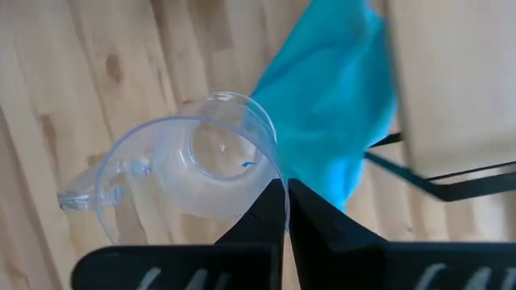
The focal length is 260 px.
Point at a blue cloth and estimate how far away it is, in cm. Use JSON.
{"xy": [323, 93], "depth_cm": 29.7}
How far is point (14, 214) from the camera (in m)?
0.35
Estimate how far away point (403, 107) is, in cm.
18.0
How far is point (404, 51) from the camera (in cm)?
17.1
